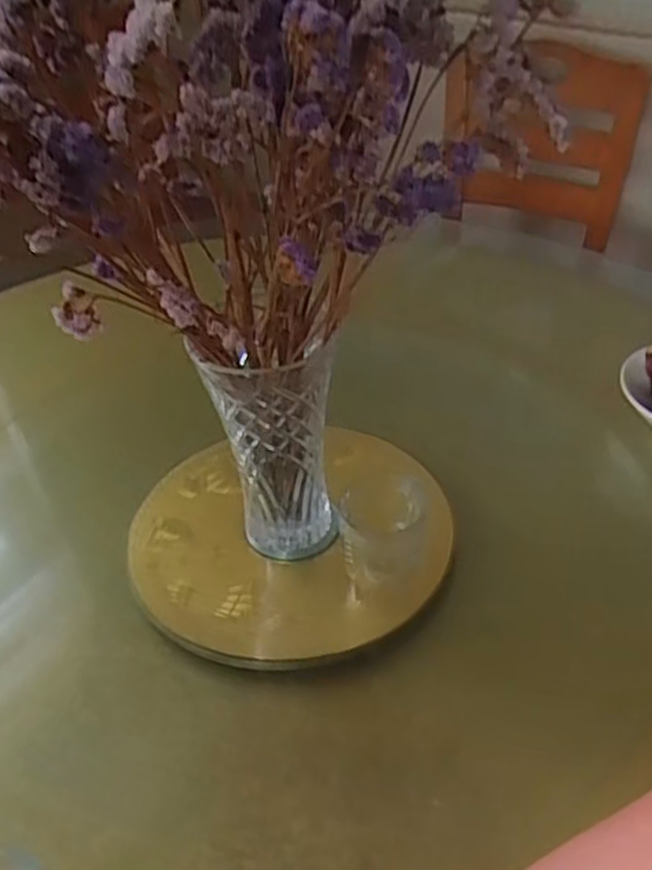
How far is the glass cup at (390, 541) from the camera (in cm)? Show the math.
Opposite edges: (398, 478), (398, 581)
True span ≈ 9.9 cm
Apparent span = 581 - 478 = 103 px
Focal length ≈ 770 px
Depth = focal length * true span / apparent span = 770 * 9.9 / 103 = 74.0 cm
